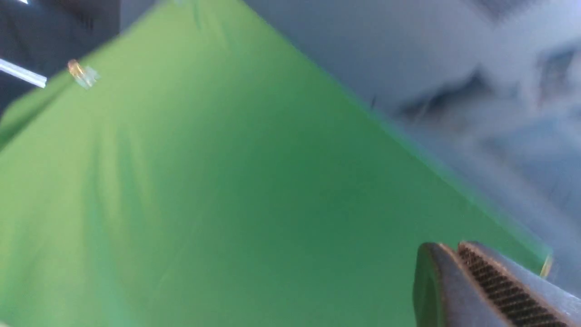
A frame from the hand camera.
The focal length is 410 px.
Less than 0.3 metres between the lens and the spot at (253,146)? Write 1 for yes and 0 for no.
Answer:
0
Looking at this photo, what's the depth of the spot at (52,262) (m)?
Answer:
About 0.343 metres.
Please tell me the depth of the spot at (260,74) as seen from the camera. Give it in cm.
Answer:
About 49.4 centimetres.
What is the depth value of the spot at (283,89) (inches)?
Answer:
About 19.4 inches.
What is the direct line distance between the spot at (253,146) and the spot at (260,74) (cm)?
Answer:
About 10.1 centimetres.
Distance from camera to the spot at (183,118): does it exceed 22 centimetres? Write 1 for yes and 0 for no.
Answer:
1
